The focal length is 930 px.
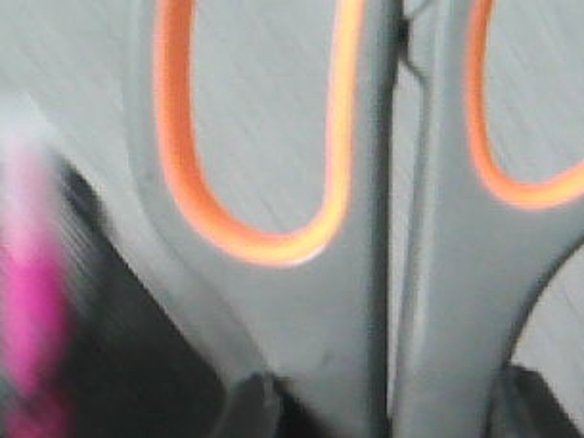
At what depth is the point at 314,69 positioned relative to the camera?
16.50 inches

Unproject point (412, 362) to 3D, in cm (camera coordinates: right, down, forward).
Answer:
(1.5, 1.7, 11.3)

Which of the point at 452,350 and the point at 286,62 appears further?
the point at 286,62

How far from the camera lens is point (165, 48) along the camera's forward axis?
0.11m

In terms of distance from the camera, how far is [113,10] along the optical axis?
0.49 m

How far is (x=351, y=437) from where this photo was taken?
0.357 ft

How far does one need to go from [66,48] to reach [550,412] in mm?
417

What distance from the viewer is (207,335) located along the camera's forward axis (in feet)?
1.14

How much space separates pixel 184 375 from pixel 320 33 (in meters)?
0.20

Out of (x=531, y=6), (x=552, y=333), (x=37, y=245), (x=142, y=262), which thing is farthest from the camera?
(x=531, y=6)

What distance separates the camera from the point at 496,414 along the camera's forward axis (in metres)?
0.10

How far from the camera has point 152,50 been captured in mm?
112

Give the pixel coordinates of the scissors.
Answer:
(404, 136)

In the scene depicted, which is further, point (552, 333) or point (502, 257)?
point (552, 333)

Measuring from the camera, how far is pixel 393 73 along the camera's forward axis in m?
0.12

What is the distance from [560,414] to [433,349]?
20mm

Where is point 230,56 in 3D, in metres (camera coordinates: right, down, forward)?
(-0.028, -0.076, 0.440)
